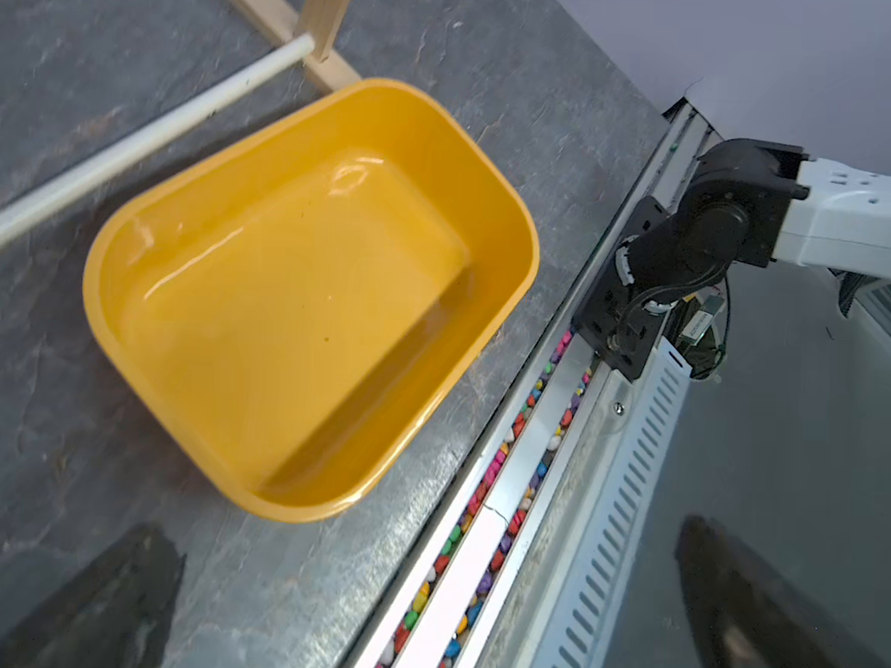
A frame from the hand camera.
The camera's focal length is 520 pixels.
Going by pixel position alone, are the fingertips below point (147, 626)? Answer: no
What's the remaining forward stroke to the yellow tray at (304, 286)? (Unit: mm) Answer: 220 mm
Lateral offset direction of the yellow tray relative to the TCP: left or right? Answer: left
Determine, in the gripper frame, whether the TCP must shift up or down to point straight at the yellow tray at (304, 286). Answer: down
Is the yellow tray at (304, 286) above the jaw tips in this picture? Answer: yes
